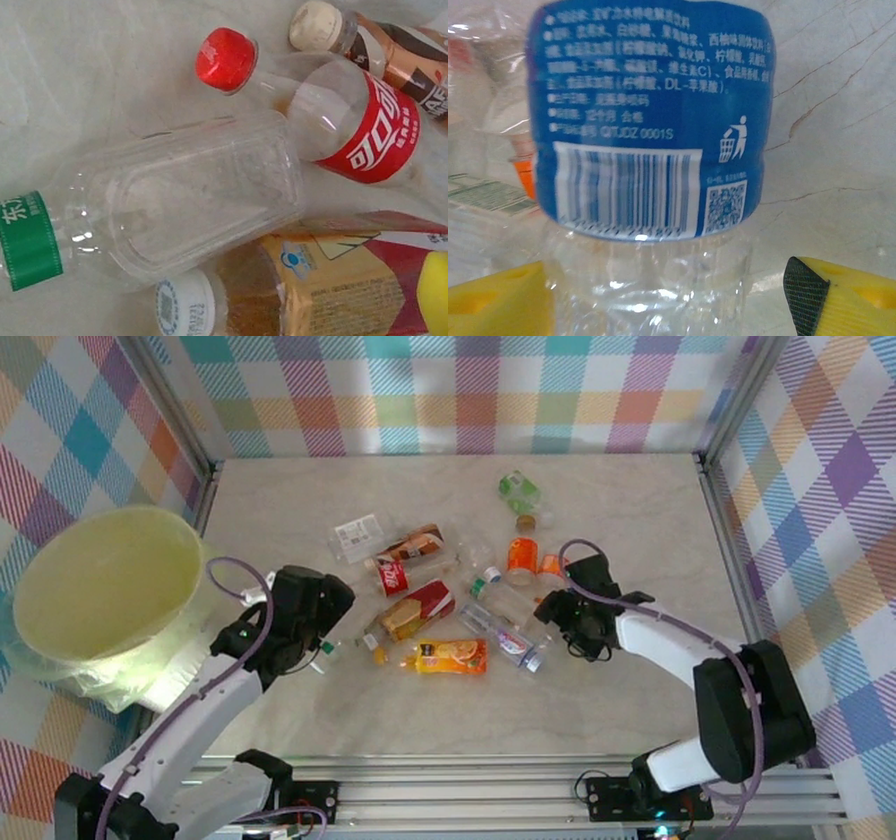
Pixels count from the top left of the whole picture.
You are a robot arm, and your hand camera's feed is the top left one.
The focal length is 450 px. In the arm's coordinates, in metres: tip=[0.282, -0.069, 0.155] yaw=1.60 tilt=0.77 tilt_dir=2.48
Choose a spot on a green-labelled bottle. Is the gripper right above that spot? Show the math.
Green-labelled bottle: at (144, 215)
Where the gripper would land: (74, 225)
Offset right in the image ≈ 0.025 m
Offset up in the image ≈ 0.002 m
Image right, in the arm's axes = (cos(yaw), sin(yaw)) = (cos(1.60), sin(1.60)) = (-0.029, 1.000)
Image up, in the arm's axes = (-sin(yaw), cos(yaw)) = (-1.000, -0.029)
Move = offset right × image right + offset up × image up = 0.025 × (-0.029, 1.000) + 0.002 × (-1.000, -0.029) = (-0.003, 0.025) m
Goal = tip + move = (0.282, -0.069) + (-0.003, 0.025) = (0.279, -0.044) m
Distance to move = √((-0.003)² + 0.025²) = 0.025 m
Lined up (within 0.02 m)? 0.025 ≥ 0.02, so no
